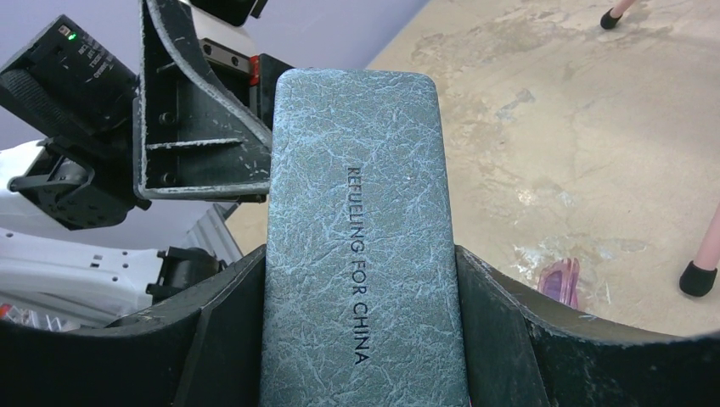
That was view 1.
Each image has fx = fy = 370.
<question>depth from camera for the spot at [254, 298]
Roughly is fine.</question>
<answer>11cm</answer>
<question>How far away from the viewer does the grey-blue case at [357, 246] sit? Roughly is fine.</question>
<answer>12cm</answer>
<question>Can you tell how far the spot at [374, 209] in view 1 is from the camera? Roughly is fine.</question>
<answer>13cm</answer>
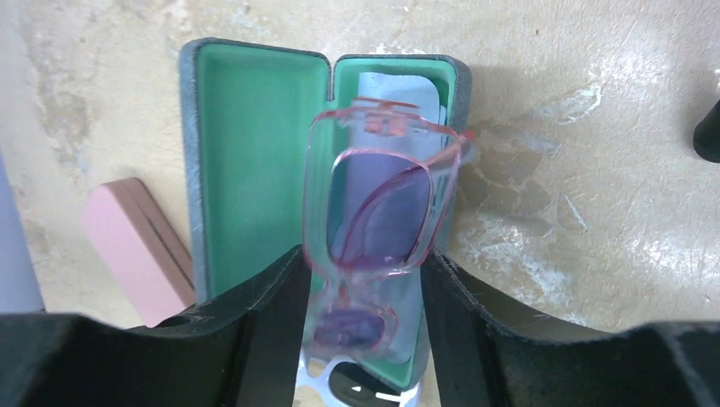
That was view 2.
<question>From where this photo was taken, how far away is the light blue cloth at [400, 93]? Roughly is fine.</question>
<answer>16cm</answer>
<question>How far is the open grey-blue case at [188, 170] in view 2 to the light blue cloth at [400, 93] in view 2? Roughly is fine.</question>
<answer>9cm</answer>
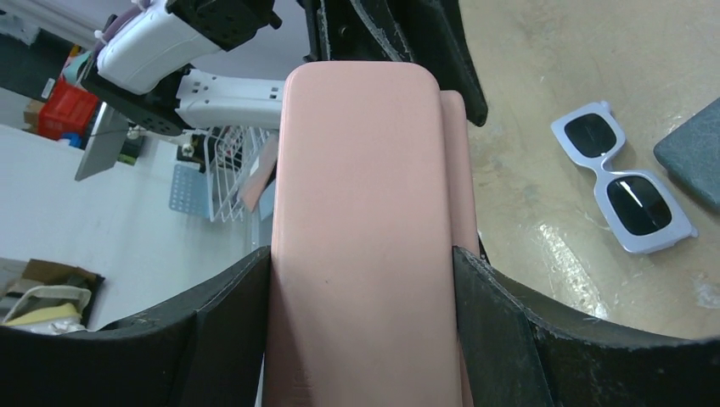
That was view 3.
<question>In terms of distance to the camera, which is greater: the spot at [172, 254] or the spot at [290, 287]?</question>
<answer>The spot at [172, 254]</answer>
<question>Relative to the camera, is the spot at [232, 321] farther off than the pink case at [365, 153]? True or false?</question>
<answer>False</answer>
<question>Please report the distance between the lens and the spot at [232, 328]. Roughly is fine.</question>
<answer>10cm</answer>
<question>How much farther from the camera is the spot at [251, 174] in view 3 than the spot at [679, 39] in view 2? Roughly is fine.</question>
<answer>75cm</answer>
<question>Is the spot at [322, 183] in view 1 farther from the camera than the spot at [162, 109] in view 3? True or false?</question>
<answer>False</answer>
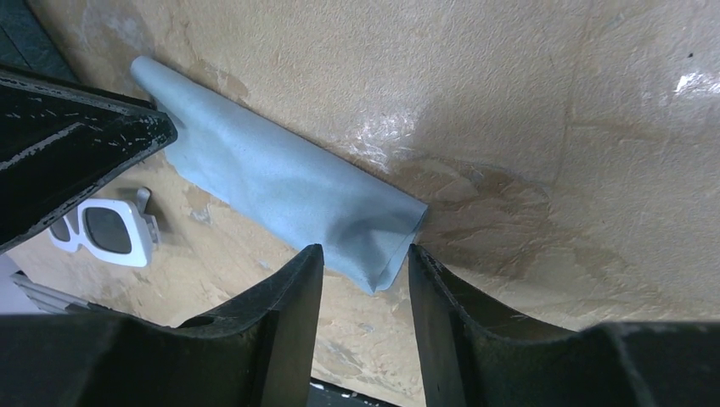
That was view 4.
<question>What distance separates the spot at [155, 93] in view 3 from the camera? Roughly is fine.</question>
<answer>45cm</answer>
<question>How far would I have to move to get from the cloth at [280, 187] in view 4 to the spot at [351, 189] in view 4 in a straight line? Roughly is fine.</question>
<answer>3cm</answer>
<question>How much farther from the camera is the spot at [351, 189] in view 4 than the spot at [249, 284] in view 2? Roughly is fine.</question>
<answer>4cm</answer>
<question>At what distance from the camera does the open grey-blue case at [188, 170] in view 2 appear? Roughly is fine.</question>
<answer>15cm</answer>
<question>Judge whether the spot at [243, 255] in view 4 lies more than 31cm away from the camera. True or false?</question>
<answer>False</answer>
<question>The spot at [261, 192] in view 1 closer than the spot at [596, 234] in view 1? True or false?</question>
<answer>True</answer>
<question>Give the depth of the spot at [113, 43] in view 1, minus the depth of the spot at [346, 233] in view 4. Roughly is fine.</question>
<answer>40cm</answer>
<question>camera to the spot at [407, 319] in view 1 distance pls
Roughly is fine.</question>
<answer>12cm</answer>
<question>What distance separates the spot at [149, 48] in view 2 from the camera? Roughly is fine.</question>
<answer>27cm</answer>
